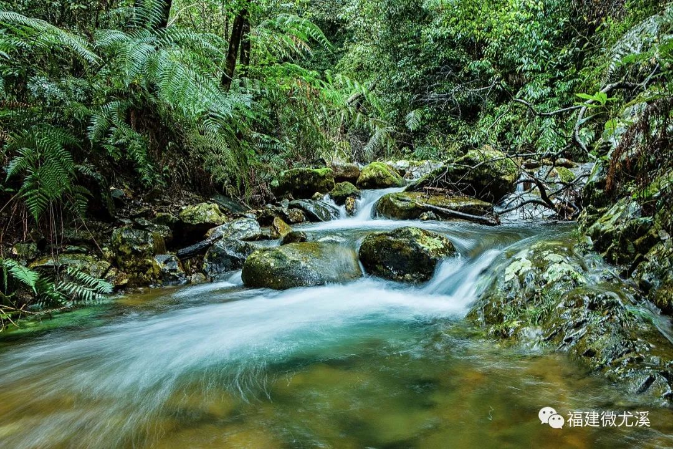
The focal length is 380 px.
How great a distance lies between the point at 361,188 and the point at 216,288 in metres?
5.96

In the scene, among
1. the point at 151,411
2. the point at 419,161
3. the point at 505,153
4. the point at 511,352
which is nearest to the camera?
the point at 151,411

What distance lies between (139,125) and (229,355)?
11.6ft

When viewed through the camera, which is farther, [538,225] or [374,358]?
[538,225]

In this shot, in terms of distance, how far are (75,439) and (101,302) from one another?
2.51 metres

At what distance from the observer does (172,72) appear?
3.10 m

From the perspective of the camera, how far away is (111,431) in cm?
177

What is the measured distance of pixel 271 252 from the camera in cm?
455

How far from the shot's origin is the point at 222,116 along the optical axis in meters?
4.49

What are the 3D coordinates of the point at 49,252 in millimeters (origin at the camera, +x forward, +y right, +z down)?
(4020, -3050, 295)

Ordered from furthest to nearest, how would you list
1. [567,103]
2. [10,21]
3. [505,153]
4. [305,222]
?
[567,103], [305,222], [505,153], [10,21]

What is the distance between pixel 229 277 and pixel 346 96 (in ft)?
12.8

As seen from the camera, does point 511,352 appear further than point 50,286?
No

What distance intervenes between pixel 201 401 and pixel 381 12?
47.3 feet

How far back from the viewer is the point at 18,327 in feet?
10.4

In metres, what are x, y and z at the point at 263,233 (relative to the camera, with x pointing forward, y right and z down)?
(5.91, -1.14, 0.14)

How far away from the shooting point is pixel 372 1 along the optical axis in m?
13.7

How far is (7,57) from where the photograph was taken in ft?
10.7

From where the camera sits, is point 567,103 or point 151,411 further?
point 567,103

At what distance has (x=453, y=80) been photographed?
1342 centimetres

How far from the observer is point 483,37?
457 inches

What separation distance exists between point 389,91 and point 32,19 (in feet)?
41.9

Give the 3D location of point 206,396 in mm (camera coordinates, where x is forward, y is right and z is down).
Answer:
(2045, -702, 932)
